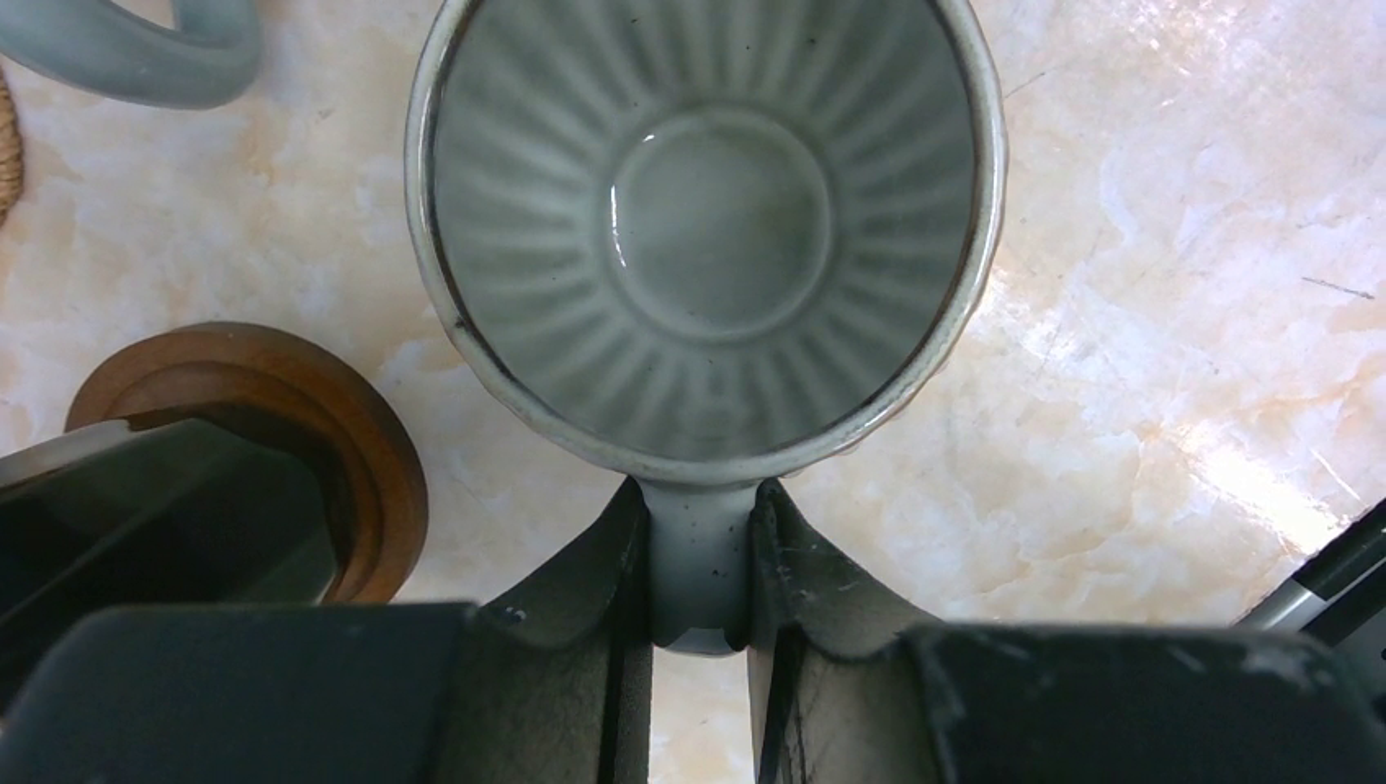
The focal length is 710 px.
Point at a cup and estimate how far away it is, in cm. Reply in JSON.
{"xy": [705, 172], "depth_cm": 13.2}
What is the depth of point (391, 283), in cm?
20.3
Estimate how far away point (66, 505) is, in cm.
13.6
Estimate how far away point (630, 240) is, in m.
0.136
